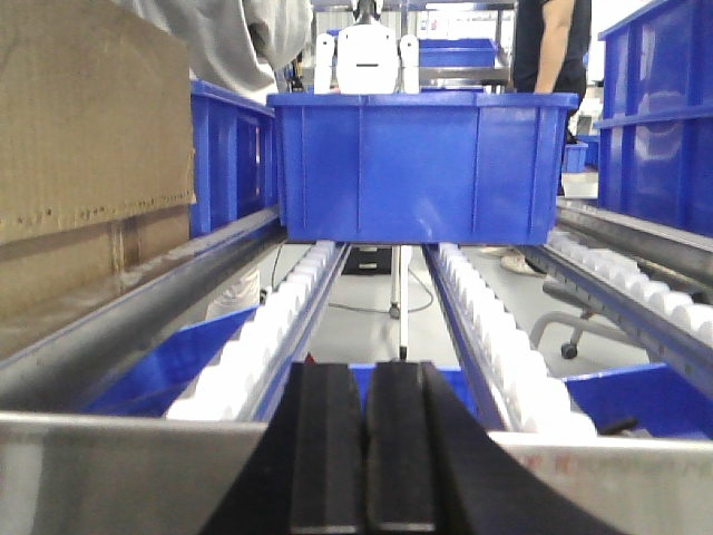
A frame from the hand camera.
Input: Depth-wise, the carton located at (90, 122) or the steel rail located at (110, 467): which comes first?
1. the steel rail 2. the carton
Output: 1.
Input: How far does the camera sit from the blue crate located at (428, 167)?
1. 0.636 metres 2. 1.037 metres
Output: 1.
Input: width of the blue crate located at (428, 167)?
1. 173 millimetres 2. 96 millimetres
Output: 1.
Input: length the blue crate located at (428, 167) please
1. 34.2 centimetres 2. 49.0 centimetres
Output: 1.
